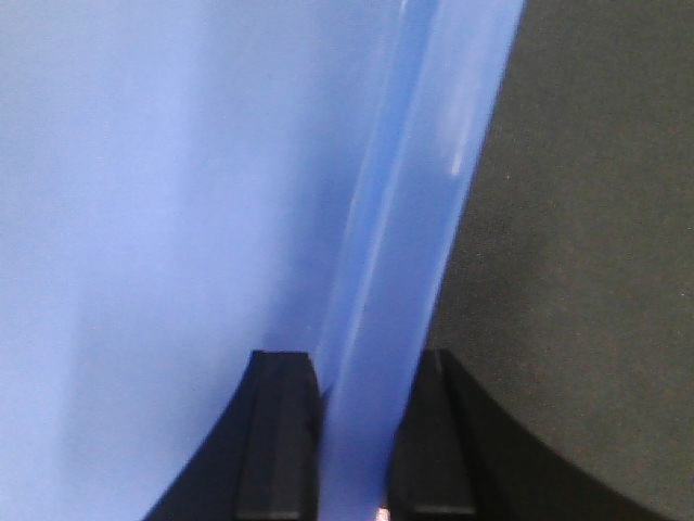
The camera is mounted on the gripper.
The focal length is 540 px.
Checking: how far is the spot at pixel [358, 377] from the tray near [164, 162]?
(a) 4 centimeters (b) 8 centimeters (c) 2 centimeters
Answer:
b
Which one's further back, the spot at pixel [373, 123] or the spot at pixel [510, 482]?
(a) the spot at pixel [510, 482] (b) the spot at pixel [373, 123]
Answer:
b
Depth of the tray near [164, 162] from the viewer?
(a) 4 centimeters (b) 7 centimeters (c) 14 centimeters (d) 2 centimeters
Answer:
c
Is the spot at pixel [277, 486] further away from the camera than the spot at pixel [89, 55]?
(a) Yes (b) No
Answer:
b
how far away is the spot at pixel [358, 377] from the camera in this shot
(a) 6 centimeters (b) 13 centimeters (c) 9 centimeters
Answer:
c
